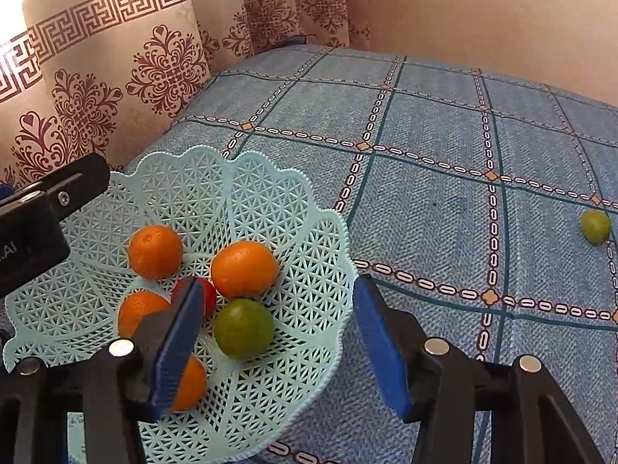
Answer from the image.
How far into the scene is the green tomato, counting from the camera? Answer in a sentence.
It's about 164 millimetres away.

For the green tomato, is its width over 20 millimetres?
yes

What's the distance to the curtain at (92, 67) from the camera position? Tell me briefly.
Around 373 millimetres.

